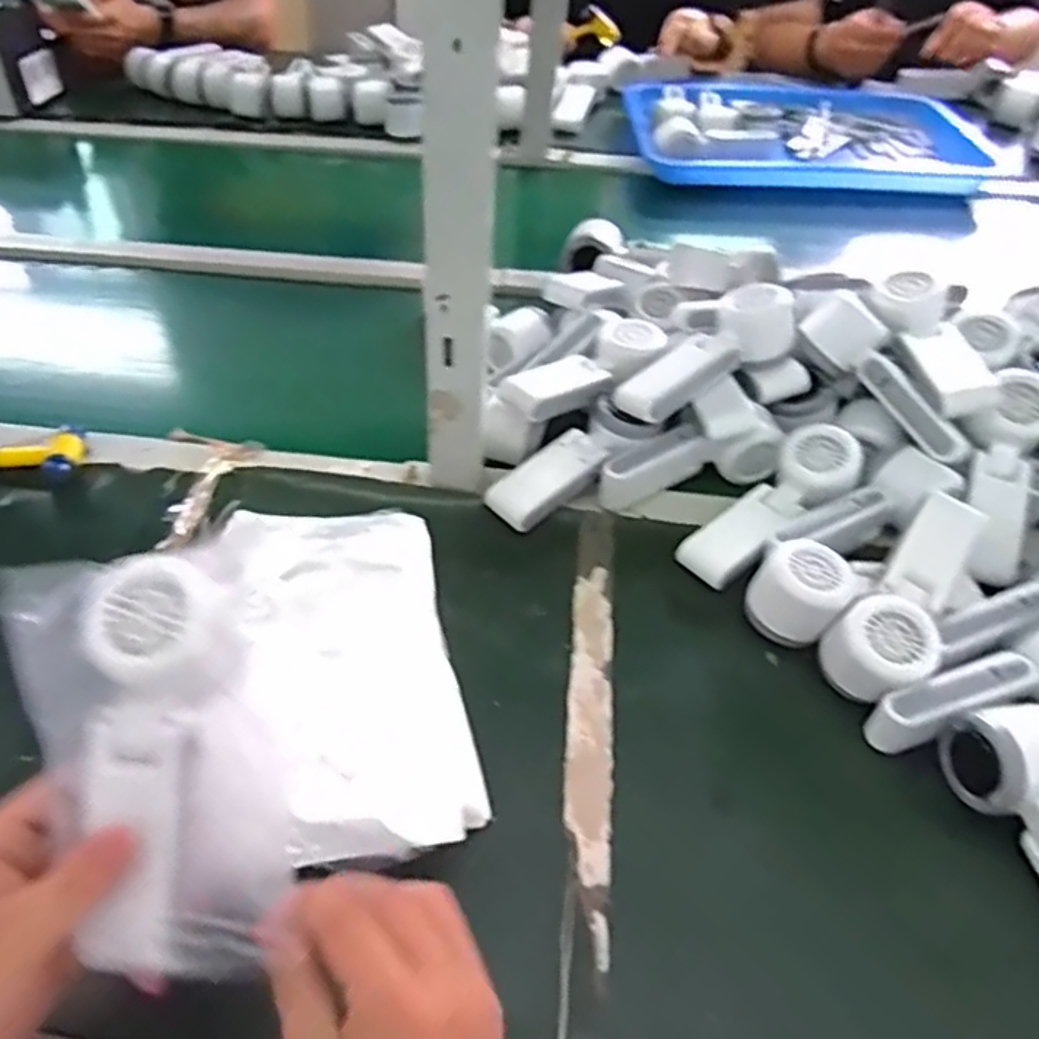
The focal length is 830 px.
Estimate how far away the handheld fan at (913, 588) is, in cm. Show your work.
Edges: (984, 515), (847, 696)
Real span ≈ 15.5 cm
Span in pixels = √((984 − 847)² + (696 − 515)²) = 227 px
Distance from the camera = focal length × real span ÷ span in pixels = 830 × 15.5 ÷ 227 = 56.7 cm
